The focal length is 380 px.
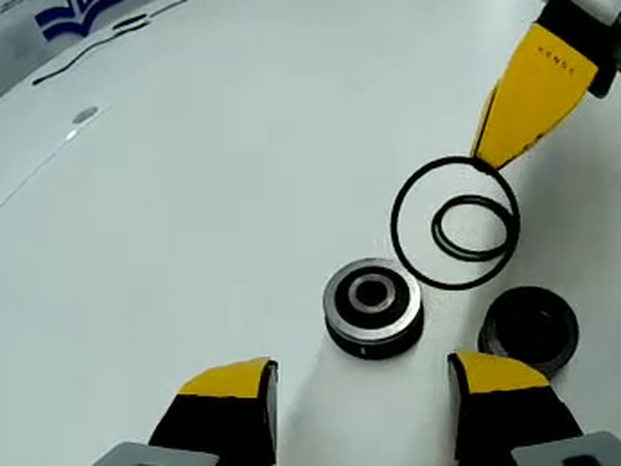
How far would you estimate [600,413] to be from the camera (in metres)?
0.11

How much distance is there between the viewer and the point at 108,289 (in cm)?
21.1

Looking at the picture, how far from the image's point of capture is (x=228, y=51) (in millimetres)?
444

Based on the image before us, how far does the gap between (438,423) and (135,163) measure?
292 mm

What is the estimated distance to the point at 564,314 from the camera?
0.13 meters

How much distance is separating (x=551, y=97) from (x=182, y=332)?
190 mm

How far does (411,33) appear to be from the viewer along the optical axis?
15.28 inches

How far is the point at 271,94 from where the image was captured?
335mm

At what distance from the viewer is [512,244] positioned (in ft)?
0.59

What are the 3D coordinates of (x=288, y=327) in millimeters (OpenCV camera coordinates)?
(-11, 45, 177)

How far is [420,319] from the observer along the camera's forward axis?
15.8 cm

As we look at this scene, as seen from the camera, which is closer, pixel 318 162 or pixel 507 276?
pixel 507 276

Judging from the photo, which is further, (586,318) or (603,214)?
(603,214)

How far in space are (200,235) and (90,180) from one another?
15.4cm

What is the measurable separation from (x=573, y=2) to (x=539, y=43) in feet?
0.08

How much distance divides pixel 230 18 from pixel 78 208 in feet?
1.47

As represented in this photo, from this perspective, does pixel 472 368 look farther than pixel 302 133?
No

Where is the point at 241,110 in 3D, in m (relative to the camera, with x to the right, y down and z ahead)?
(-0.064, -0.108, 0.324)

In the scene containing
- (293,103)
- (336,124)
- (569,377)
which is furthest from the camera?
(293,103)

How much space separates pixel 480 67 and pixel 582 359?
28.8 cm

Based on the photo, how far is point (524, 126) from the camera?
9.8 cm

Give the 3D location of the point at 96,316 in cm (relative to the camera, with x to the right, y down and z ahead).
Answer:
(-12.9, 5.3, 19.9)

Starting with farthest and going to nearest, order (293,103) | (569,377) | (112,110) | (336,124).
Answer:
1. (112,110)
2. (293,103)
3. (336,124)
4. (569,377)
